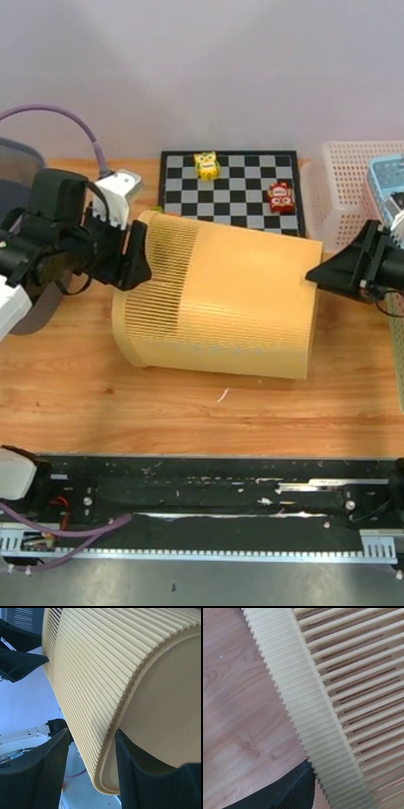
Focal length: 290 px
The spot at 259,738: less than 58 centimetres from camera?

yep

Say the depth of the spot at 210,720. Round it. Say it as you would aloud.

thirty-nine centimetres

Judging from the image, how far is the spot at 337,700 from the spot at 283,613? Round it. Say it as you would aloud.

five centimetres

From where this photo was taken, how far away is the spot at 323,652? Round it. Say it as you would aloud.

fourteen centimetres

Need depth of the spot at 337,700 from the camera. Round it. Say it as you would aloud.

fourteen centimetres

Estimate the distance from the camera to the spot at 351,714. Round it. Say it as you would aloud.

fourteen centimetres

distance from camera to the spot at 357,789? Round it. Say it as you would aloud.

fourteen centimetres

